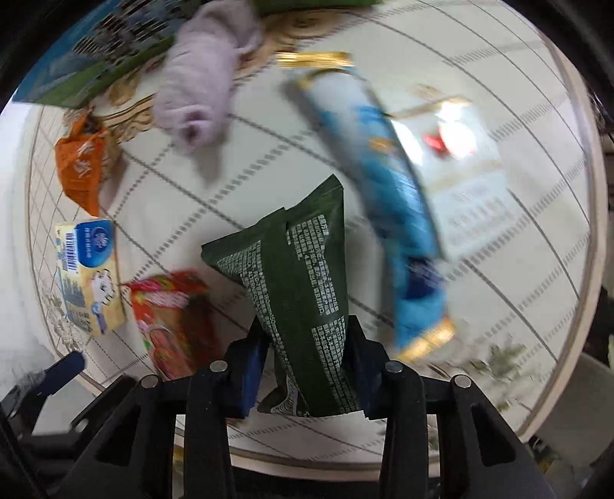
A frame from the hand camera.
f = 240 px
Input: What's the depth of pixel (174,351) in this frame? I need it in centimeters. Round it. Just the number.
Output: 13
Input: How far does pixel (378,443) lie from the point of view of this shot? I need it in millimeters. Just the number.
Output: 154
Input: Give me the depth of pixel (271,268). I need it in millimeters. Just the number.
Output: 89
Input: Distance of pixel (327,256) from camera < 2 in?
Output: No.
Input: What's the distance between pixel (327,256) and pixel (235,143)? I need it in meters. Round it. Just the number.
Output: 0.09
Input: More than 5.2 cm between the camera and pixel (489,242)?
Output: Yes.
